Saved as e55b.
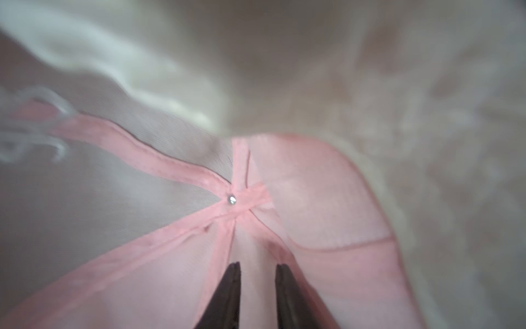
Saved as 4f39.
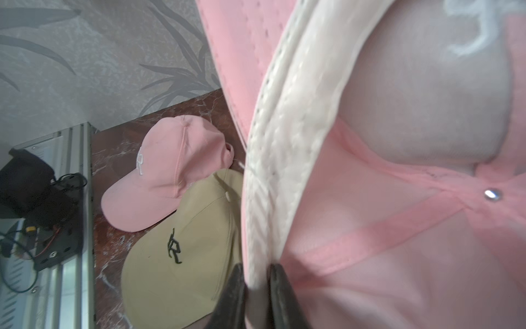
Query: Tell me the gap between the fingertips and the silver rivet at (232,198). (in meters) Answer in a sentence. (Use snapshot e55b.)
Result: The separation between the fingertips and the silver rivet at (232,198) measures 0.049 meters.
